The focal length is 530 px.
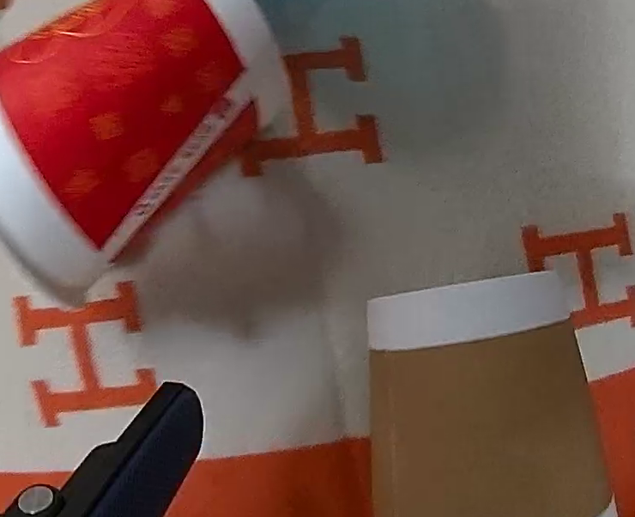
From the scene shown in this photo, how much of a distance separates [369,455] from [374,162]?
0.094m

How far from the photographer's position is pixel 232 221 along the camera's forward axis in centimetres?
16.1

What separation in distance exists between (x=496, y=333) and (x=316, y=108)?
0.092 meters

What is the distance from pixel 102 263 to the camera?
121 millimetres

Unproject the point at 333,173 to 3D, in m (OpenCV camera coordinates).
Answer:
(0.005, -0.026, 0.163)

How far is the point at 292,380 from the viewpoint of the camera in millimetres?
162

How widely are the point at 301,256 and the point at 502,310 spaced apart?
0.070 metres

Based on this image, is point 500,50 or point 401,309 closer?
point 401,309

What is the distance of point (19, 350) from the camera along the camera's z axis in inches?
6.13

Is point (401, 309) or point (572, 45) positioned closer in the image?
point (401, 309)

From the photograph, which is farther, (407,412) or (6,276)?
(6,276)

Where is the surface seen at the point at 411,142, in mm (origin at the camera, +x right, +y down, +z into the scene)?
(30, -37, 165)

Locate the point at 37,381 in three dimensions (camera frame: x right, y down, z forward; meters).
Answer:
(-0.095, 0.041, 0.156)

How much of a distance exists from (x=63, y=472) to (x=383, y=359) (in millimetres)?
119

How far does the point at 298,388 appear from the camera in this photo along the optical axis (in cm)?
16.2

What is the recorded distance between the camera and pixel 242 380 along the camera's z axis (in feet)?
0.527

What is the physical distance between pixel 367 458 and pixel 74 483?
0.344 feet

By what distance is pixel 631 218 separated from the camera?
17.1cm

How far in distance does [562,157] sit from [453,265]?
57mm

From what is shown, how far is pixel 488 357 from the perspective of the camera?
4.27 inches

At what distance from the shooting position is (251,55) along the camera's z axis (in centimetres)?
11.5
